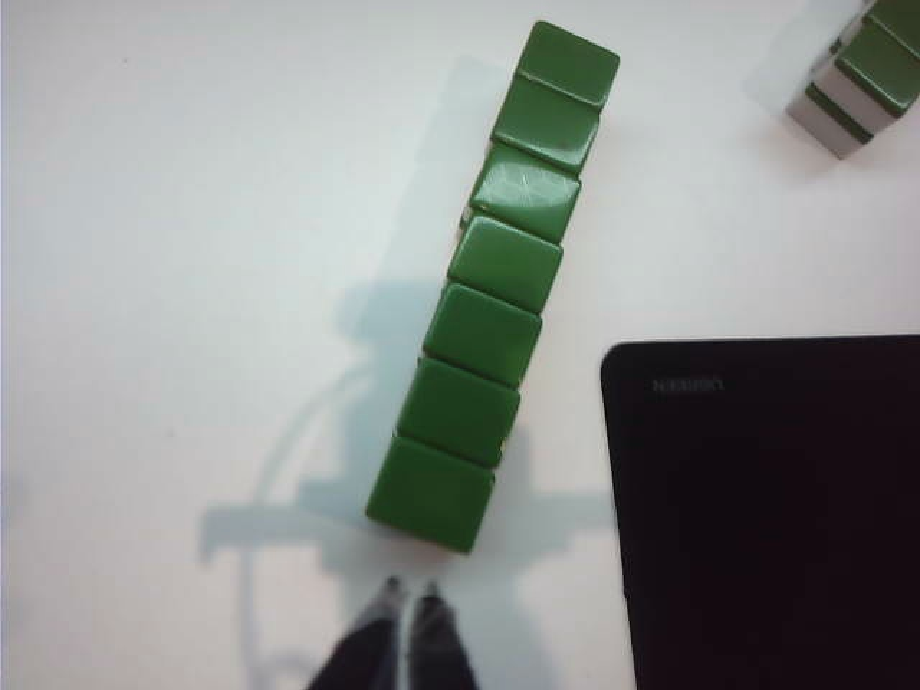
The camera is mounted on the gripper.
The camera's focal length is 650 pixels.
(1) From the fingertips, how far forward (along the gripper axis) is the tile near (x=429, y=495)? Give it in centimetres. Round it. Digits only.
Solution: 13
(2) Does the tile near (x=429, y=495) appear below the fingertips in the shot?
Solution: no
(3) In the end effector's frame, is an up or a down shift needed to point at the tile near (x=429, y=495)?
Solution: down
